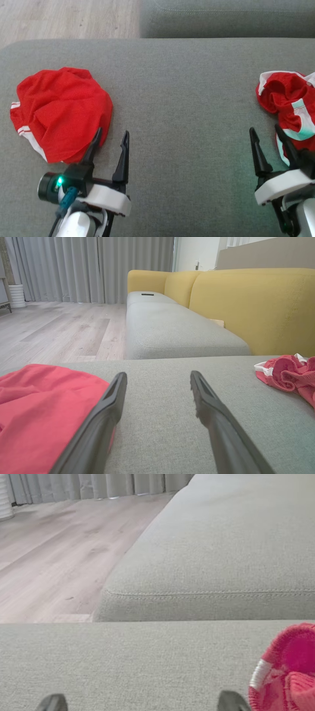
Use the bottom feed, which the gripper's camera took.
Determine the distance from pixel column 97, row 636 to pixel column 182, row 703.
a. 0.06 m
b. 0.16 m
c. 0.10 m
d. 0.03 m
b.
Where along the depth axis is pixel column 140, row 651, counting from the camera?
a. 0.18 m
b. 0.35 m
b.
Does the camera see pixel column 80, row 491 at a greater distance than pixel column 41, row 567?
a. No
b. Yes
b.
In terms of distance from the camera, does pixel column 80, row 496 exceed pixel column 92, row 536?
a. Yes
b. No
a.
Tell me if pixel column 97, row 636 is beyond 0.2 m from the camera.
a. No
b. Yes
b.
depth of pixel column 182, row 703
a. 0.56 m
b. 0.27 m
b.
Distance from pixel column 92, row 536 to pixel column 80, row 491?
a. 1.66 m
b. 10.85 m
c. 5.80 m
d. 3.10 m
a.
